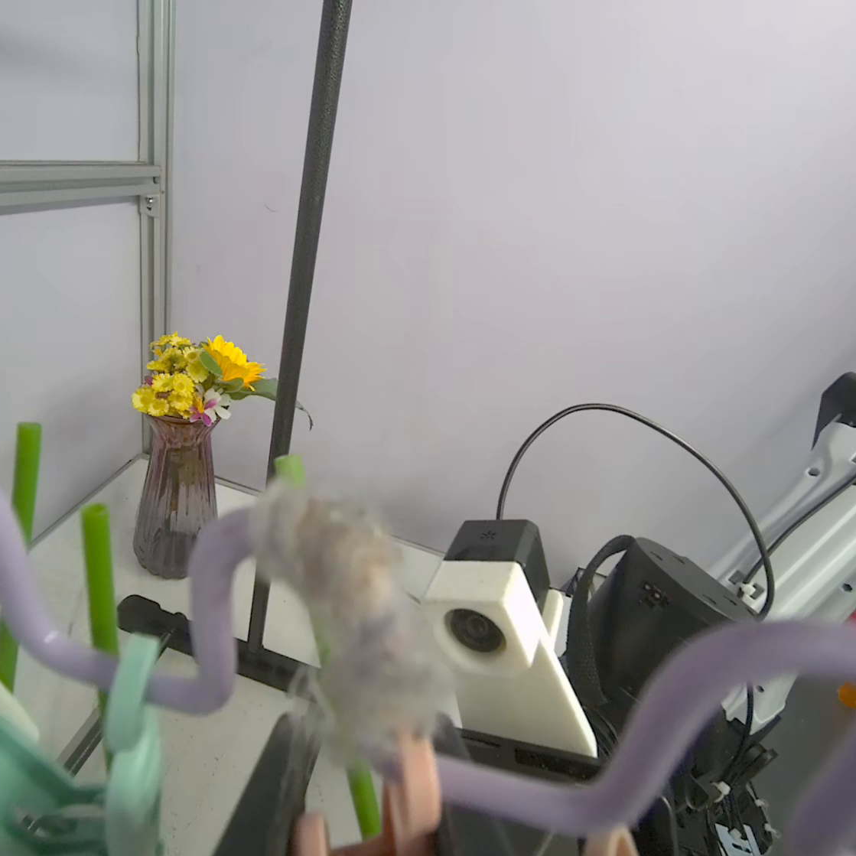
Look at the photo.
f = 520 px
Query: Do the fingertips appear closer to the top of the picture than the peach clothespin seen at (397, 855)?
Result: yes
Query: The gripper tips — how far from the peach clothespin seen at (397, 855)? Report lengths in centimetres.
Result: 2.4
